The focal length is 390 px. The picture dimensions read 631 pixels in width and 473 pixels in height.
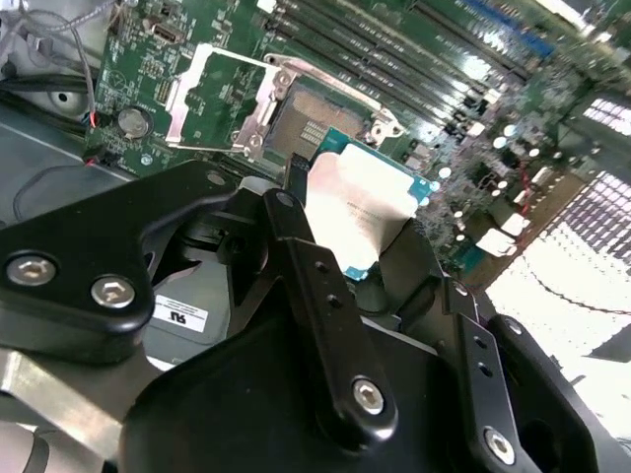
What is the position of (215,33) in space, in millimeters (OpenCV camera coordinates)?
(-61, -124, 239)

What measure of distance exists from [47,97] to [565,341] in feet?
1.689

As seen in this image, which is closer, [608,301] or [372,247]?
[372,247]

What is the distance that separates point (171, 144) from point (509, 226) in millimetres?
231

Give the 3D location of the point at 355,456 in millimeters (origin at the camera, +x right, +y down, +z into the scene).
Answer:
(6, 35, 61)

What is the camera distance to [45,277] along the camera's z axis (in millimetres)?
62

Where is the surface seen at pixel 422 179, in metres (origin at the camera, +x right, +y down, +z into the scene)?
(0.040, -0.020, 0.146)

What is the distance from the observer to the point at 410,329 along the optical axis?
122 mm

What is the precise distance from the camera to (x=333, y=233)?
153 mm

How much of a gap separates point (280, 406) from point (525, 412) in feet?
0.227

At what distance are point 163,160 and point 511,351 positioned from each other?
0.256 m

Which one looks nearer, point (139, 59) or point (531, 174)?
point (139, 59)

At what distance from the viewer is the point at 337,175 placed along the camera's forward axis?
0.462 ft

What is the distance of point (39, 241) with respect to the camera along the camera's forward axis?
0.218 feet

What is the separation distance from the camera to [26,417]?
6.6cm

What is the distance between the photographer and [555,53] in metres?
0.240

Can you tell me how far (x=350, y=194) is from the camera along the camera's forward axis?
149mm

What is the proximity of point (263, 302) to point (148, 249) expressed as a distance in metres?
0.029

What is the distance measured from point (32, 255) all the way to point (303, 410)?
0.052m

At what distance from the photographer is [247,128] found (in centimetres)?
25.8

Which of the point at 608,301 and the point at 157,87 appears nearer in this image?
the point at 157,87

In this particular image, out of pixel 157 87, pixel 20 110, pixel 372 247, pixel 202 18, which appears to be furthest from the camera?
pixel 20 110

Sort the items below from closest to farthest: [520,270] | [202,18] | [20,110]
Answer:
[202,18] < [20,110] < [520,270]
